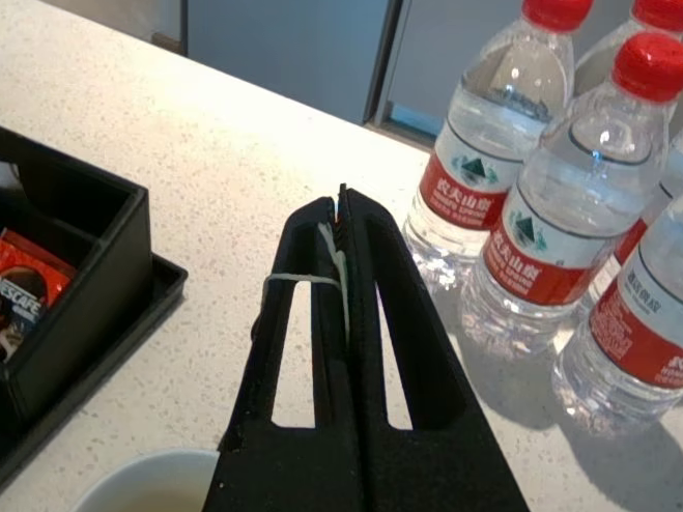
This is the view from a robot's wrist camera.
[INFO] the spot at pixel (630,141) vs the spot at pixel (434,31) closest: The spot at pixel (630,141)
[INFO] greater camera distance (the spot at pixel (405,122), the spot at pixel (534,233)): The spot at pixel (405,122)
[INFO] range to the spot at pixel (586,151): 32.9 centimetres
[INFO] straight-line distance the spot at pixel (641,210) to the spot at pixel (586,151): 4.5 centimetres
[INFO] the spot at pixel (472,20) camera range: 153.0 centimetres
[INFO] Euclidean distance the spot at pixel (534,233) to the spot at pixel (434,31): 132.6 centimetres
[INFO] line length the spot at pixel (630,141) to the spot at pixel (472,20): 131.1 centimetres
